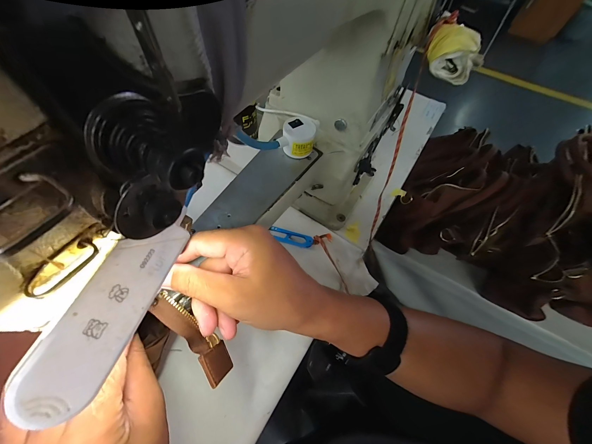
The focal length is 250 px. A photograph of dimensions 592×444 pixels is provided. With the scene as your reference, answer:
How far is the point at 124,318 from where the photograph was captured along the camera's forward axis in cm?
9.4

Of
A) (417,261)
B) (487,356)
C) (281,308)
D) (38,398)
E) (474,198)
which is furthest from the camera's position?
(417,261)

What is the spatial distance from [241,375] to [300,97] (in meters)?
0.34

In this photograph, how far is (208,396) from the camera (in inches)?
11.29

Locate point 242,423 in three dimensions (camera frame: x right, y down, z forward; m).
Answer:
(-0.060, 0.227, 0.280)

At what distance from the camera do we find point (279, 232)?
1.278ft

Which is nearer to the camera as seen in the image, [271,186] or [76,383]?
[76,383]

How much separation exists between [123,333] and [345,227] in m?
0.37

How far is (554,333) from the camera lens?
565 mm

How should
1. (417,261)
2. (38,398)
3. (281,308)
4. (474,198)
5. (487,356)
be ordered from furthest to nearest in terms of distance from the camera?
(417,261)
(474,198)
(487,356)
(281,308)
(38,398)

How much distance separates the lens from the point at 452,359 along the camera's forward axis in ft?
0.79

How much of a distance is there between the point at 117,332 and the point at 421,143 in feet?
2.01

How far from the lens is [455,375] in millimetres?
238

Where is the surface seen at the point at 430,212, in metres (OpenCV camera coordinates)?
(0.265, -0.019, 0.491)

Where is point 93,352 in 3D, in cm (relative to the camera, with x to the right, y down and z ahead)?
(-6.9, 4.5, 8.5)

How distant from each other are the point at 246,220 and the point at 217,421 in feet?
0.76

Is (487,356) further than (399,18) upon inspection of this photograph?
Yes

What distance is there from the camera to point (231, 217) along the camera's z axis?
0.25 meters

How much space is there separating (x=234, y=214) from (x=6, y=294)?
0.18 metres

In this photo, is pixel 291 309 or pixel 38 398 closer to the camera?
pixel 38 398

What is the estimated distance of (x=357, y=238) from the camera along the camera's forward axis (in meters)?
0.42

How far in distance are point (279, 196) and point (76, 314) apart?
0.664ft

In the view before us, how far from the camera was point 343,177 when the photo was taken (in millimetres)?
328
